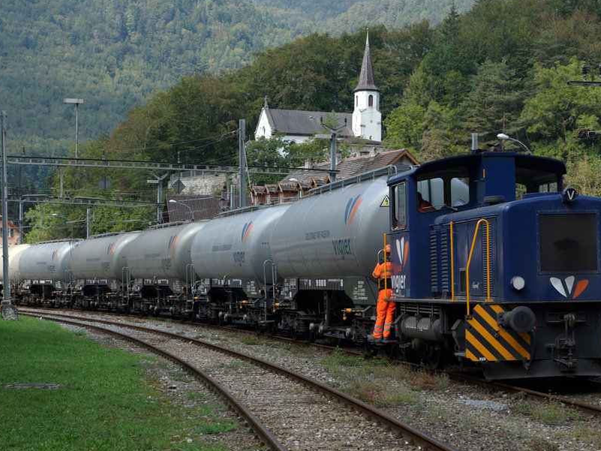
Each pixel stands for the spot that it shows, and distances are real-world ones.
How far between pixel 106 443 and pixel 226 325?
69.5 feet

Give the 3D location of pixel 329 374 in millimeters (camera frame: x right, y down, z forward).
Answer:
(520, 2716, 14885)

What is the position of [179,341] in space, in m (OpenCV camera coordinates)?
(-3.49, 3.36, 23.65)

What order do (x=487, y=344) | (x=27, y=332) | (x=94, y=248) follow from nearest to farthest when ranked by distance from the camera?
(x=487, y=344) < (x=27, y=332) < (x=94, y=248)

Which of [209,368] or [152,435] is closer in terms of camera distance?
[152,435]

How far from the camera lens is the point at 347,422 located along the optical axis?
33.5 ft

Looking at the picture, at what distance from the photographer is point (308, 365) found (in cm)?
1641

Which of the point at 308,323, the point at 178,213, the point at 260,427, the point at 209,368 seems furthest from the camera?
the point at 178,213

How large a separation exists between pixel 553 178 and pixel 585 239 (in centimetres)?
195

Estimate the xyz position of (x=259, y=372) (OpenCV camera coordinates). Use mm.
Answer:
(-778, 2827, 15743)

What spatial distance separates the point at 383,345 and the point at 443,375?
3.60m

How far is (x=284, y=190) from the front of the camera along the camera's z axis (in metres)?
61.5

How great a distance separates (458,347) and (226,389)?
391 centimetres

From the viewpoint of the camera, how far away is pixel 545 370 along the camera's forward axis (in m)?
11.9

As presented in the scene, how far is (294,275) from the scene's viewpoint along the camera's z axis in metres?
20.3

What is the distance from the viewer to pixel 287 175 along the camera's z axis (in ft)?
252

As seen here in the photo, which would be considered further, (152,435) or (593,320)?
(593,320)

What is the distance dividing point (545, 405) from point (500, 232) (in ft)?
8.34

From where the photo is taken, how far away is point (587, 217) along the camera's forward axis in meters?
12.0

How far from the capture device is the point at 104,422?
10740 mm

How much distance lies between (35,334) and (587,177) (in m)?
40.0

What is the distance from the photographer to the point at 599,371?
11.9 m

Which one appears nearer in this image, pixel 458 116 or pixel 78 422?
pixel 78 422
